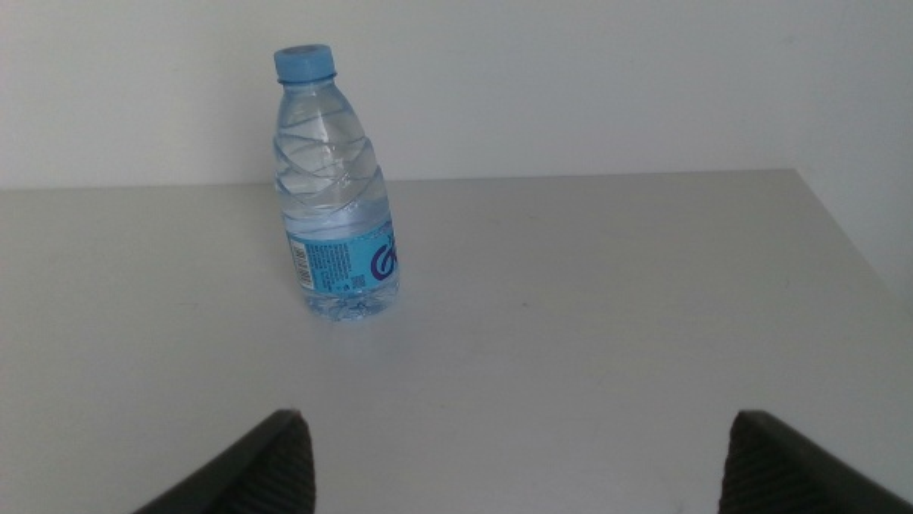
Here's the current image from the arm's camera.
Q1. How far away is the bottle from the hand's fingertips?
[A] 0.29 m [B] 0.14 m
A1. [A]

Q2. gripper has to go left to reach the blue cap?
[A] Yes [B] No
A2. [A]

Q3. quick one: wrist camera frame, up or down for the fingers to point at the blue cap
[A] up [B] down
A3. [A]

Q4. Tell me the distance from the viewpoint to the blue cap.
[A] 0.20 m [B] 0.36 m
A4. [B]

